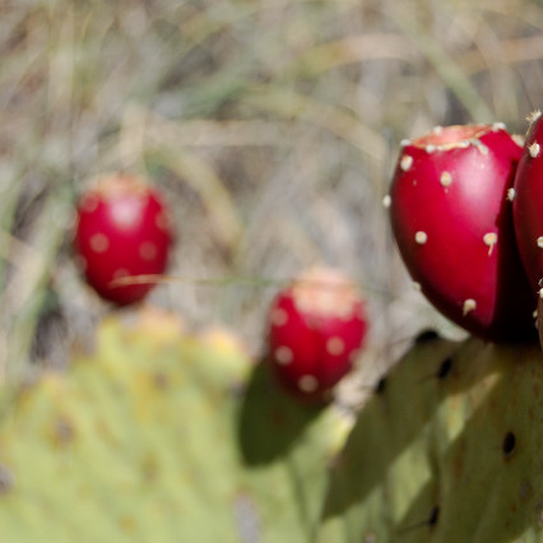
From the viewpoint of this photo, the red prickly pear fruit near (464, 228) is 12.1 inches away.
From the viewpoint of this photo, point (448, 412) is 13.9 inches away.
From the viewpoint of this photo, point (439, 208) is 12.1 inches away.
From the viewpoint of this photo, point (397, 402) is 15.3 inches away.
From the viewpoint of this photo, point (485, 267) is 12.3 inches away.
